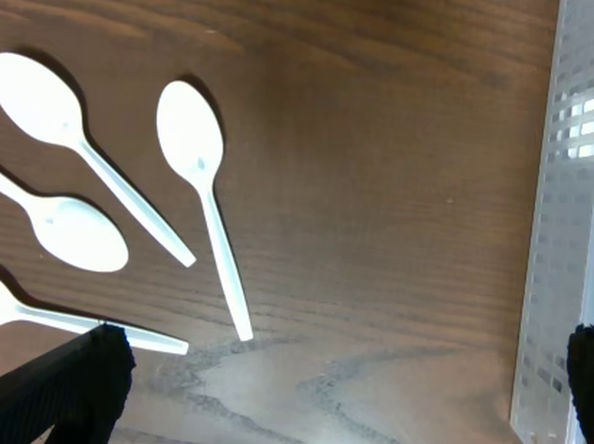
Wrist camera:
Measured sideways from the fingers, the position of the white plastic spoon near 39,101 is nineteen centimetres to the left.
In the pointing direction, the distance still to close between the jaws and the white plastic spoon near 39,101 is twenty-one centimetres.
